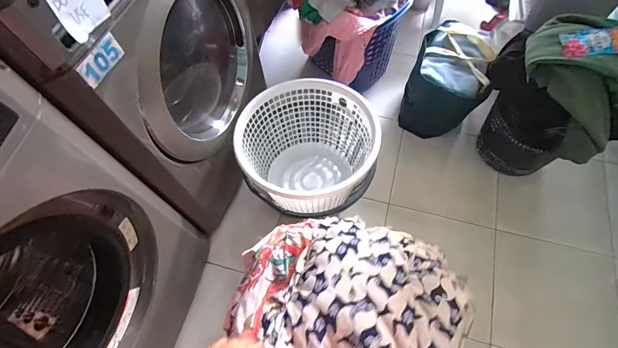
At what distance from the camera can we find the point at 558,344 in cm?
105.8

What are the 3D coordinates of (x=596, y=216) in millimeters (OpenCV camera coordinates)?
(1051, 156, 1236)

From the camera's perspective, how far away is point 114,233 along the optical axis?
0.783 m

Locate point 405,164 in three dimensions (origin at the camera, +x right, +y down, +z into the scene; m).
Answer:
(0.390, -0.039, 1.364)

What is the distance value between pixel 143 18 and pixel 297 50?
1000 mm

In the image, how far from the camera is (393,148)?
1.409 meters

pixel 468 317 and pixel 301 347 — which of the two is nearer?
pixel 301 347

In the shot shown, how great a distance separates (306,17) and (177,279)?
97.4 centimetres

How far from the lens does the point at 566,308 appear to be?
1114 mm

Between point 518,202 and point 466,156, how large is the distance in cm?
26.1

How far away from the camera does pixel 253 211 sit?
1355 mm

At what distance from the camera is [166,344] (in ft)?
3.471

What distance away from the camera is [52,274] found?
982mm

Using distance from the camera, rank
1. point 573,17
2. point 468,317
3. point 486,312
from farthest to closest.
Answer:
point 486,312 > point 573,17 > point 468,317

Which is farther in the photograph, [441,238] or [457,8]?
[457,8]

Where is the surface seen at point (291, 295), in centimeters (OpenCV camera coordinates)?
(-3.6, 25.0, 69.9)

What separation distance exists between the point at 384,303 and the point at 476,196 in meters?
0.836

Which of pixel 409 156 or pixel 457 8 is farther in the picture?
pixel 457 8

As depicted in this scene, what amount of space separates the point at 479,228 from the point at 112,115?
1218mm

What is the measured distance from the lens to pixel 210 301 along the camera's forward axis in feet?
4.092

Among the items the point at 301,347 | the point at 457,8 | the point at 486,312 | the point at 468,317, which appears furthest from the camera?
the point at 457,8

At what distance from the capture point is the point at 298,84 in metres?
1.156

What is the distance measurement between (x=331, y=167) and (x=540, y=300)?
839 mm
